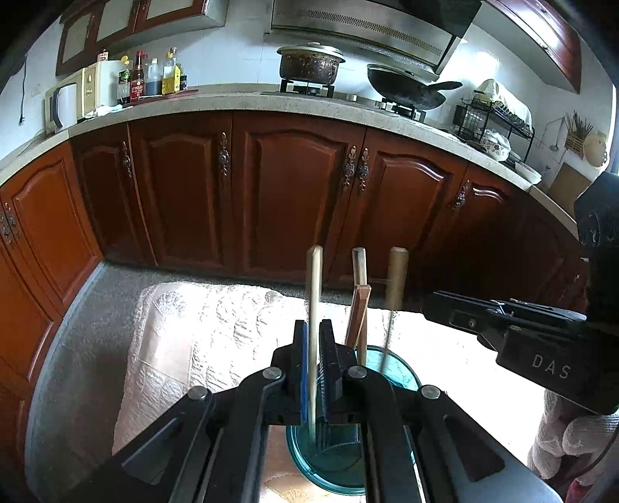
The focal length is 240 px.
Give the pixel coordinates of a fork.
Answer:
(315,279)

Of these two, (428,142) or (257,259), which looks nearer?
(428,142)

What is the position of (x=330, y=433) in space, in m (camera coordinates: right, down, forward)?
(0.017, 0.139, 0.161)

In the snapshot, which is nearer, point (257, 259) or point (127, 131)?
point (127, 131)

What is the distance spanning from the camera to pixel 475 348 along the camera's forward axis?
1.003 ft

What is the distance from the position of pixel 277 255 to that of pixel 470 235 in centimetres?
81.8

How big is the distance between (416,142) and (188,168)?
0.74 m

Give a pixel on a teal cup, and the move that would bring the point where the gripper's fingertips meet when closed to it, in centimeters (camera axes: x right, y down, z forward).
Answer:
(402, 371), offset (7.9, 5.4, 4.4)

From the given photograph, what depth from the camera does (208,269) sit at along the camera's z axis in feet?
3.21

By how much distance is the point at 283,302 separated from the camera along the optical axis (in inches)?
12.12

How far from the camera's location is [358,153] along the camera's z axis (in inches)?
25.75

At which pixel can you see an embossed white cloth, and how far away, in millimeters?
[201,332], 268 millimeters

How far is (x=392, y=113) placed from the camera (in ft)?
2.12

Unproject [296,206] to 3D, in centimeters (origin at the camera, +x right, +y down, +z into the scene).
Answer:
(-4.1, -20.0, 78.2)

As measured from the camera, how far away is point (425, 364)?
0.30 meters

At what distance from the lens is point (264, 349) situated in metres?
0.28

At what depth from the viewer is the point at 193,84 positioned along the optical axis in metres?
0.86

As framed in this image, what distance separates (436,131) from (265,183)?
600 millimetres

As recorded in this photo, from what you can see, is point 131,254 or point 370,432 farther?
point 131,254

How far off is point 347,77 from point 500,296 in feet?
4.17
